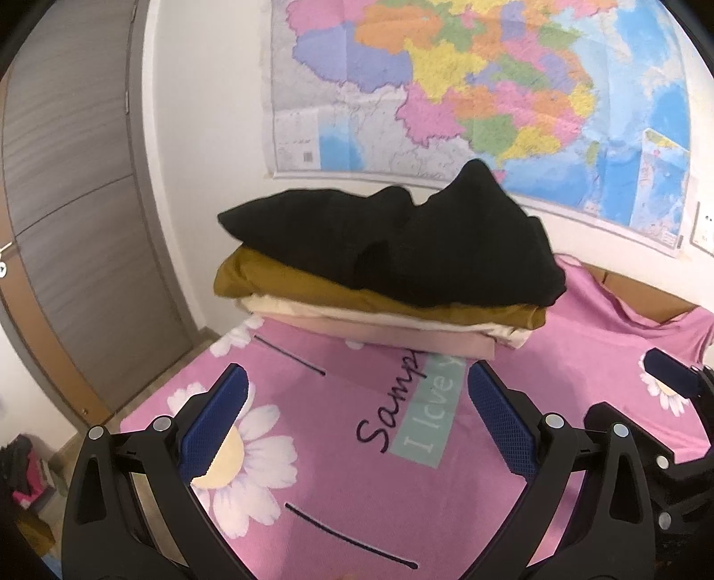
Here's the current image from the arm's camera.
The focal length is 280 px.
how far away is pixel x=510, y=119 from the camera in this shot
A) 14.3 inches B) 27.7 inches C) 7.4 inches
A
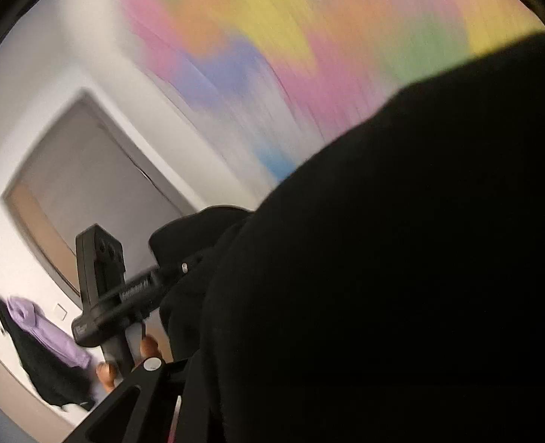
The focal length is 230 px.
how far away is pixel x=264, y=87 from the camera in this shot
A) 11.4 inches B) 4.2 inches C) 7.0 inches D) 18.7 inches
A
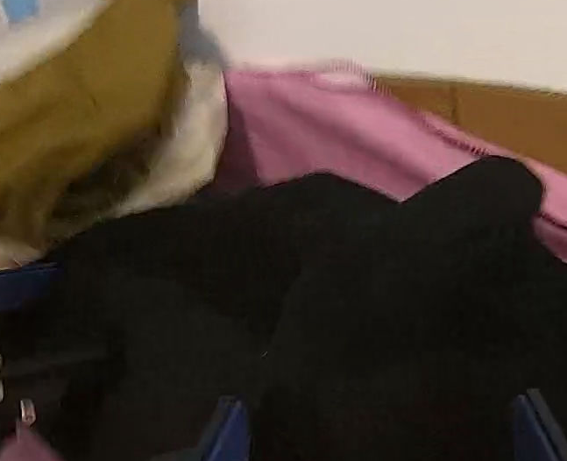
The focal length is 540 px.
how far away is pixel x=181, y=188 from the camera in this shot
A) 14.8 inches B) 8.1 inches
A
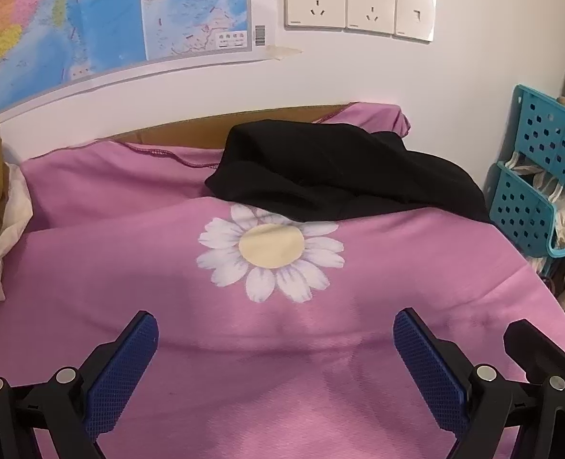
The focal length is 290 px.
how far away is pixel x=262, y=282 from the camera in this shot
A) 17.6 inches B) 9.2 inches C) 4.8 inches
B
